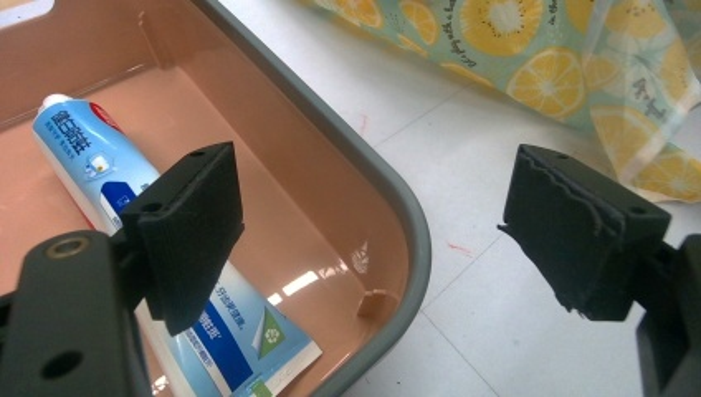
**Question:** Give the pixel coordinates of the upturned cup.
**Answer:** not in frame

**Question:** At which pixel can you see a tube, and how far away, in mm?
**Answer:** (100, 156), 167 mm

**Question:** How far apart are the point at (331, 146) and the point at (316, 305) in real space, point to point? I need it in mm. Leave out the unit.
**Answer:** 86

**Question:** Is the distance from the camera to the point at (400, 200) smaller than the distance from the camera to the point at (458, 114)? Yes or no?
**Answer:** yes

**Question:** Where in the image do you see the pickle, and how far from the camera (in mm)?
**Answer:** can't see any pickle

